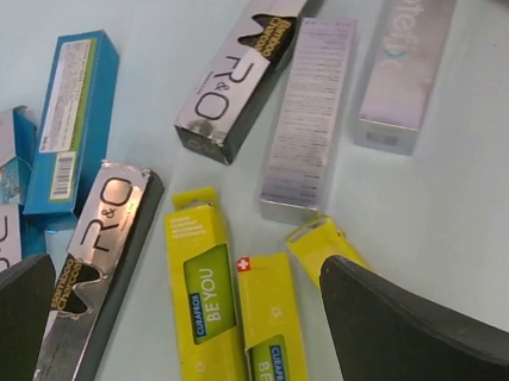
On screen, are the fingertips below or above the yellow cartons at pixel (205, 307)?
Above
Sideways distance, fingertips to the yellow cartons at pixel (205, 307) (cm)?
1.3 cm to the right
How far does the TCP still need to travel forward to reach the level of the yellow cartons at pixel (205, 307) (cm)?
Roughly 7.5 cm
